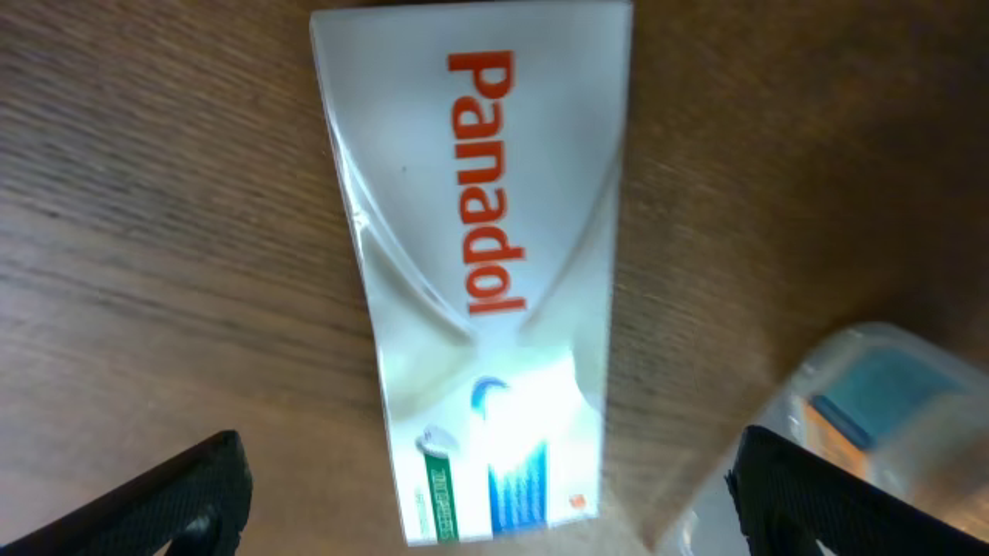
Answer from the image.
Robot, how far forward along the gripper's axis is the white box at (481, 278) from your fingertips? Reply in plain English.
The along-axis distance from the fingertips to the white box at (481, 278) works out to 0.015 m.
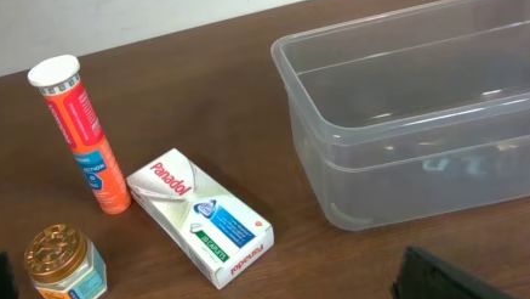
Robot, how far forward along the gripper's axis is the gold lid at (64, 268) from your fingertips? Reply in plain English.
The along-axis distance from the fingertips to the gold lid at (64, 268) works out to 0.109 m.
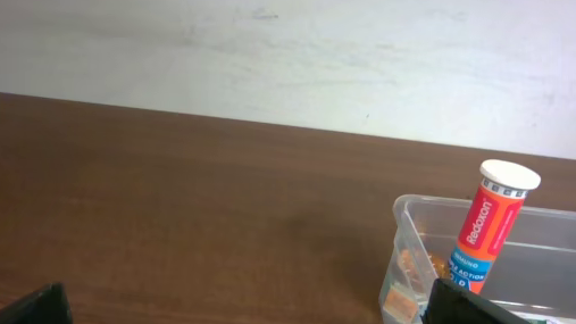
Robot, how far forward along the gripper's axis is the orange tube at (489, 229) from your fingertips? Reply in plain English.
The along-axis distance from the fingertips to the orange tube at (489, 229) works out to 0.142 m.
